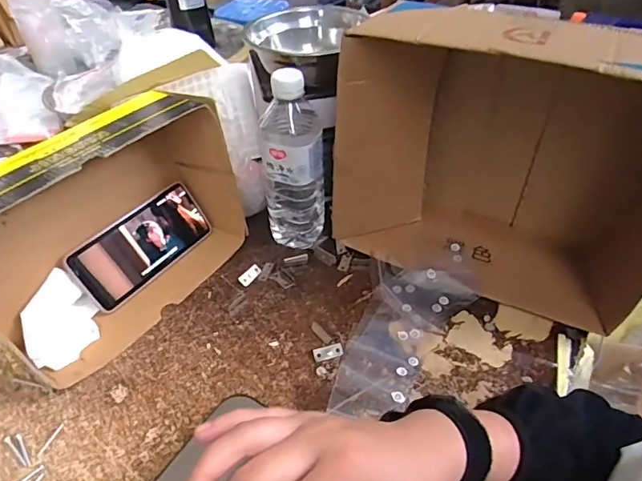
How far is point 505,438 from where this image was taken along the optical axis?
1.021ft

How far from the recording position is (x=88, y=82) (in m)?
0.801

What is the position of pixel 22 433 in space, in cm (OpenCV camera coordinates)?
(-27.1, 17.6, 42.0)

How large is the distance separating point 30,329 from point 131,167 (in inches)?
7.88

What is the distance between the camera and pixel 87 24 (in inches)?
33.70

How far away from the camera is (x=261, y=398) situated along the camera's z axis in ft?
1.452

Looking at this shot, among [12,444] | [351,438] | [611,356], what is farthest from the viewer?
[611,356]

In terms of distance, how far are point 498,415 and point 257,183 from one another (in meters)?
0.370

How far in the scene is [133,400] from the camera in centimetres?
44.2

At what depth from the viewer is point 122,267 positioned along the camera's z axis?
1.714 ft

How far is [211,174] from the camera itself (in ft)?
1.806

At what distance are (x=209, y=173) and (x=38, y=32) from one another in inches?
22.50

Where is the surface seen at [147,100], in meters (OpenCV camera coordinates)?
(-0.181, -0.146, 0.488)

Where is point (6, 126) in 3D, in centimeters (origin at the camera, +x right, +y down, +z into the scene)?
(-52.2, -18.8, 77.3)

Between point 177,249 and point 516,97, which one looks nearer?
point 516,97

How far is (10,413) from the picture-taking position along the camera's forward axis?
0.433 metres

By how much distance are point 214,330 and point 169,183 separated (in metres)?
0.198

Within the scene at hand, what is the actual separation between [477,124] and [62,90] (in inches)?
26.70

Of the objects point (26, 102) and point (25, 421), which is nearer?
point (25, 421)

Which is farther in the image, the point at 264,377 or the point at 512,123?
the point at 512,123

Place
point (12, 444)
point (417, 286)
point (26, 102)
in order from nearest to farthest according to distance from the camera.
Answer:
point (12, 444) → point (417, 286) → point (26, 102)

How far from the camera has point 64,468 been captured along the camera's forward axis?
39.6 centimetres

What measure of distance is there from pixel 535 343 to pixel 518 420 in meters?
0.182
